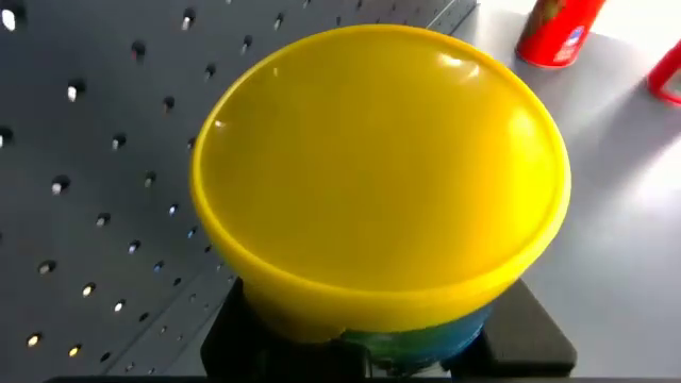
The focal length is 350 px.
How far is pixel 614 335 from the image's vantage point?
9.49 inches

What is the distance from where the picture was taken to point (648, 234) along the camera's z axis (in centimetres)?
28.4

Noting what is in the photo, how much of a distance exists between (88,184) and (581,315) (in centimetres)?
31.4

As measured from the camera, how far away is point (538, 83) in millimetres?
407

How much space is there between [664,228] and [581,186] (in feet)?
0.216

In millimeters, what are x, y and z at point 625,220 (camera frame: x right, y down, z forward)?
(237, 21, 294)

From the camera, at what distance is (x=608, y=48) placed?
0.437 meters

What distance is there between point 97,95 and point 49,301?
98mm

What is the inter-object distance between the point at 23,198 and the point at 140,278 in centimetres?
8.3

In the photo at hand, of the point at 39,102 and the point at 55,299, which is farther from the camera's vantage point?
the point at 55,299

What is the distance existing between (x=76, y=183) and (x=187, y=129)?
0.058 meters

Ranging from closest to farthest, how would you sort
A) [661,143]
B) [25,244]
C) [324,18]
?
[25,244]
[324,18]
[661,143]

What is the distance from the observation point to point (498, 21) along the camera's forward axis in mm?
482

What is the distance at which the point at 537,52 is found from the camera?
395 mm

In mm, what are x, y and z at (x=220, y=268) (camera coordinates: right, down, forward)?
(-92, 54, 261)

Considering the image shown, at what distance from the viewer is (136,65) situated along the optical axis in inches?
5.79

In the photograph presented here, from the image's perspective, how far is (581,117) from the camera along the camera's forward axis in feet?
1.216

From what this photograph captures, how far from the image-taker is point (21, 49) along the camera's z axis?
11.3cm

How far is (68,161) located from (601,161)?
40.8 centimetres

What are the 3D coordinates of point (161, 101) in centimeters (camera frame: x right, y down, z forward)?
(-8.6, -4.5, 16.5)

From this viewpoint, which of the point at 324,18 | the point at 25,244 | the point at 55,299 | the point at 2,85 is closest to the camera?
the point at 2,85

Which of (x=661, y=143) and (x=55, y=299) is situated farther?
(x=661, y=143)

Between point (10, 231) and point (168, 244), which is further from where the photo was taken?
point (168, 244)
